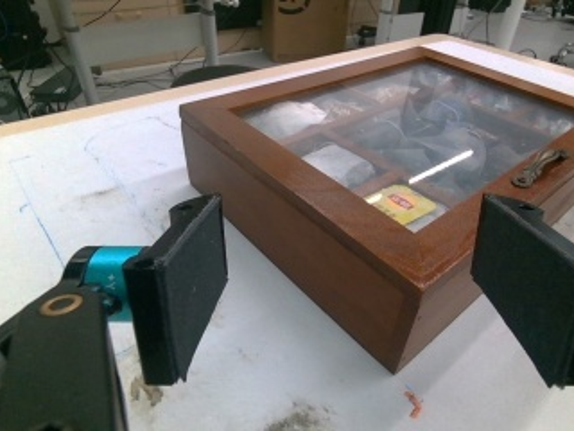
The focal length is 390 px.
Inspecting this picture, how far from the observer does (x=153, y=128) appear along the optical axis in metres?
0.360

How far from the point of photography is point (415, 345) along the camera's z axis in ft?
0.553

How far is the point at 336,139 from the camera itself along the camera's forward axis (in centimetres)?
24.0

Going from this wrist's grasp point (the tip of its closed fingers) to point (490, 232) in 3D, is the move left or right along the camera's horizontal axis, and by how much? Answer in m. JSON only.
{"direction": "right", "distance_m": 0.033}

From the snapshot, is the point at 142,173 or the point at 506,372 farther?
the point at 142,173

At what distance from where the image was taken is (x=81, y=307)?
0.222 feet

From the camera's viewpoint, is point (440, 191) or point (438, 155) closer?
point (440, 191)

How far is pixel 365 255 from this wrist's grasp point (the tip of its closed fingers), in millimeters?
48

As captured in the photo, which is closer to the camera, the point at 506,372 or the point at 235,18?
the point at 506,372

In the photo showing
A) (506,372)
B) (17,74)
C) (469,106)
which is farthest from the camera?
(17,74)

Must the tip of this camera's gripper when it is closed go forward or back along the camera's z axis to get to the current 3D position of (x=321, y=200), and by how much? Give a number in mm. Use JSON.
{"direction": "forward", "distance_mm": 68}

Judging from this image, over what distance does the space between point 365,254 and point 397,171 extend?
0.074 metres

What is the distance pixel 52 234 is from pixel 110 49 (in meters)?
1.638

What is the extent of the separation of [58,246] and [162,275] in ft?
0.637

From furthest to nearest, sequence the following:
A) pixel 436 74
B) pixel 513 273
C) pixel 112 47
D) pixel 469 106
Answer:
pixel 112 47 > pixel 436 74 > pixel 469 106 > pixel 513 273

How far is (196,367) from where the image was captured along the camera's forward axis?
17.6 centimetres

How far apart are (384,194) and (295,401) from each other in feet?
0.341

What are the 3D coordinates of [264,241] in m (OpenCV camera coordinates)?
(-0.012, 0.015, 0.225)

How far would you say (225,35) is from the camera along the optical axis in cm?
255.6

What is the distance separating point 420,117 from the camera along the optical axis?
27.2 cm

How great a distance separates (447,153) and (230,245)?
0.475 ft

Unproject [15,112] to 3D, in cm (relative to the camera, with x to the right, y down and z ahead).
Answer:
(-96.3, -36.7, 143.8)

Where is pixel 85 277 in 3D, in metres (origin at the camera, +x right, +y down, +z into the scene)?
(-0.042, 0.013, 0.083)

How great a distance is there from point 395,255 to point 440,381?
66 mm

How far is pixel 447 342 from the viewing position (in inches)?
7.27

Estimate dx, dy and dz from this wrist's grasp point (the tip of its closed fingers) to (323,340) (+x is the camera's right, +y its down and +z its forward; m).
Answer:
(-0.001, 0.054, 0.075)

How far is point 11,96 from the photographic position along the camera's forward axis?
141.3 cm
